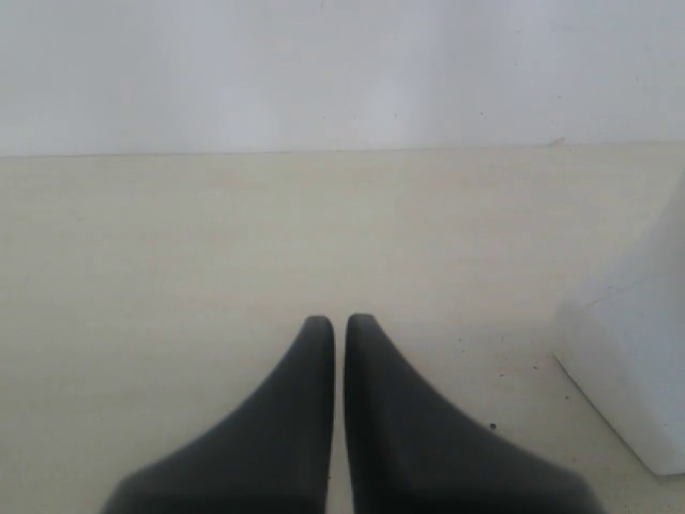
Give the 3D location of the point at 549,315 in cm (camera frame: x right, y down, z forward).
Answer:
(14.7, 5.8, 37.2)

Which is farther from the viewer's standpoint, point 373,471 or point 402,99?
point 402,99

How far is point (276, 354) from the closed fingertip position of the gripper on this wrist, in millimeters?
243

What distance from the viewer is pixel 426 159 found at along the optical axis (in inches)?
25.02

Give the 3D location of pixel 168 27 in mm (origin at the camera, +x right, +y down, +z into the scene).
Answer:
(-186, -222, 575)

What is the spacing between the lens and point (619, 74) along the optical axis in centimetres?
63.3

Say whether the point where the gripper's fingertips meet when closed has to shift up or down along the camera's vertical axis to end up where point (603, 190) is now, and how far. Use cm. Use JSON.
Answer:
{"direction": "up", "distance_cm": 7.6}

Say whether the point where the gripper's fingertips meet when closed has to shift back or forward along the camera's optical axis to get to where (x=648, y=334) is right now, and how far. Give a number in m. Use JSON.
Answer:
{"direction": "forward", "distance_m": 0.154}

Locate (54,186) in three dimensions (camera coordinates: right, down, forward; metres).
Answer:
(-0.310, -0.050, 0.575)

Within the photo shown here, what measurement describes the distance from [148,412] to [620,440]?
26.5cm

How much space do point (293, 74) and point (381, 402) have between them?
1.889 feet

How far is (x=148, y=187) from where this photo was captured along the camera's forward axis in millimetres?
573

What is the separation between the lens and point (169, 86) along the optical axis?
0.61 meters

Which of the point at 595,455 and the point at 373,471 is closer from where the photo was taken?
the point at 373,471

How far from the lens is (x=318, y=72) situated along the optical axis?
61.4 cm

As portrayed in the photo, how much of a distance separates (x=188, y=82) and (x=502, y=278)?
1.359 ft

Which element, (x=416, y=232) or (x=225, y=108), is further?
(x=225, y=108)

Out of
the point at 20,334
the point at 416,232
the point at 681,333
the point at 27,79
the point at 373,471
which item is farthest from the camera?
the point at 27,79

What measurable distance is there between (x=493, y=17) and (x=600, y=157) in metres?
0.21

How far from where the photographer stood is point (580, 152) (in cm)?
65.0

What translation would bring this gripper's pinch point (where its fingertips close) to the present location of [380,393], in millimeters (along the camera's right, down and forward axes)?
(4, -7, -38)

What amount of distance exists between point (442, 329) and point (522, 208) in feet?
0.69

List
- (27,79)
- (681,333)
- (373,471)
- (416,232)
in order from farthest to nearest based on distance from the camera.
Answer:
1. (27,79)
2. (416,232)
3. (681,333)
4. (373,471)

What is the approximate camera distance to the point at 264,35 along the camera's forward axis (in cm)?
58.6

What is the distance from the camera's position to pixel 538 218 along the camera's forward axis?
49.9 centimetres

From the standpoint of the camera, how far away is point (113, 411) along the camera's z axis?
318mm

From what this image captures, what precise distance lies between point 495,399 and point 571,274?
6.04 inches
